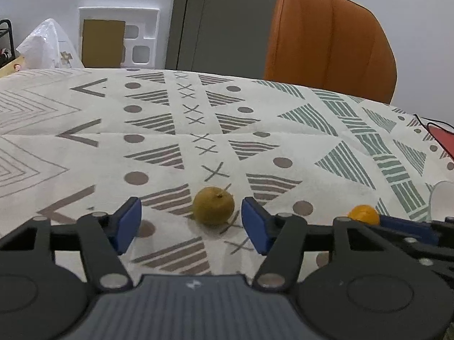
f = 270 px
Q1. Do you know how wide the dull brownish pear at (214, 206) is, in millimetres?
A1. Best guess: 28 mm.

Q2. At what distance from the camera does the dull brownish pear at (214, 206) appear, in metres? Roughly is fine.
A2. It's roughly 0.17 m from the lens.

